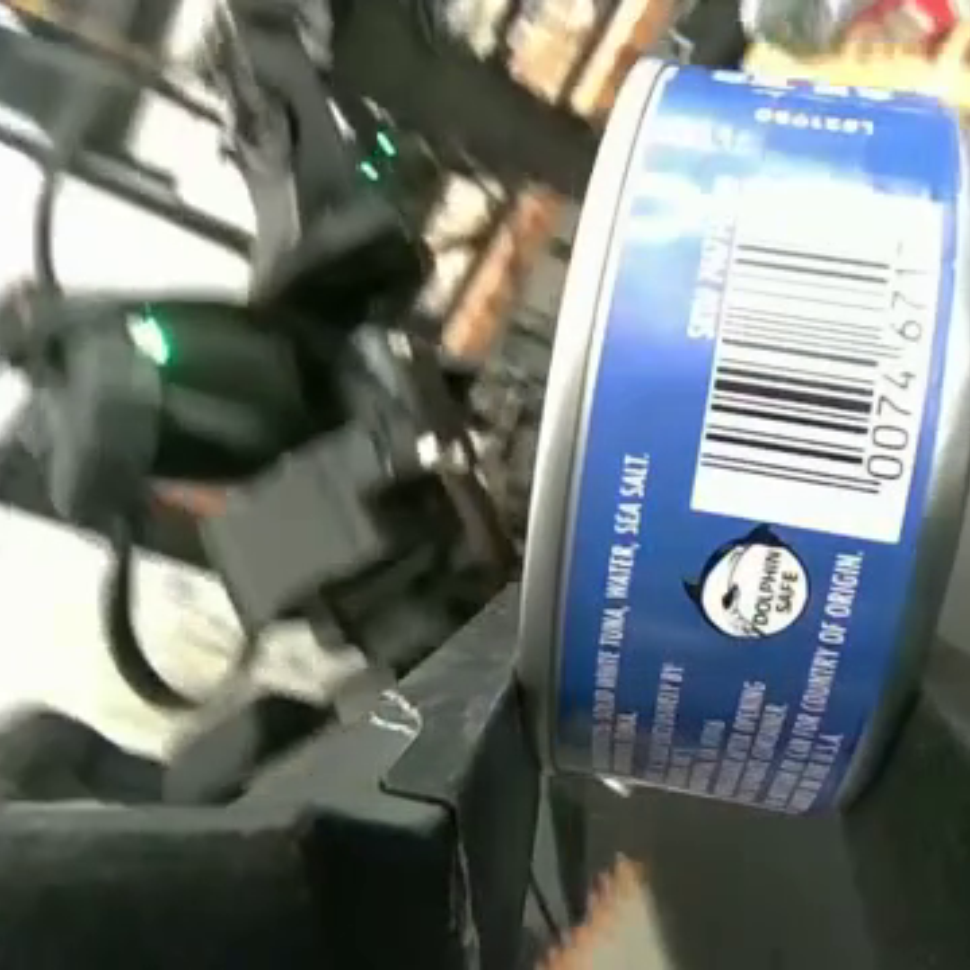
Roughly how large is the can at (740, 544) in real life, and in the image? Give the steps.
Actual size ≈ 7.1 cm
Edge pixels: (702, 796), (810, 85)
Size in pixels = √((810 - 702)² + (796 - 85)²) = 719 px
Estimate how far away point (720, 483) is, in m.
0.074
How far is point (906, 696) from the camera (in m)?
0.075
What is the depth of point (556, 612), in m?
0.080
